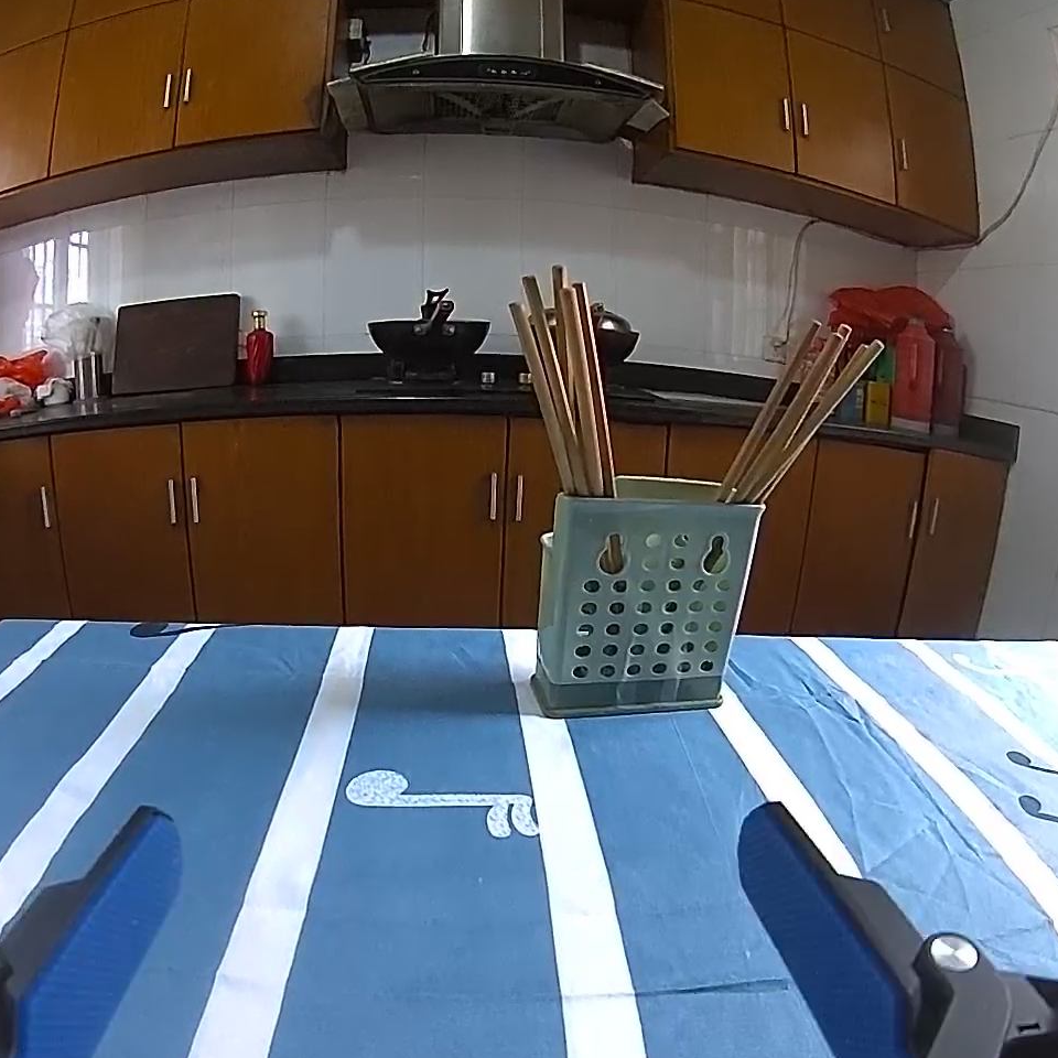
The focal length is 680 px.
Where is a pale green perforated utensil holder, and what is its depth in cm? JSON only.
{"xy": [645, 571], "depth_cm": 39.2}
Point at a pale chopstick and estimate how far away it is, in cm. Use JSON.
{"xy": [865, 352], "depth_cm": 30.6}
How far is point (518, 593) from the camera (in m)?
1.62
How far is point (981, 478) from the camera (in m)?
1.51
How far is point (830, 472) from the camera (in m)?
1.51
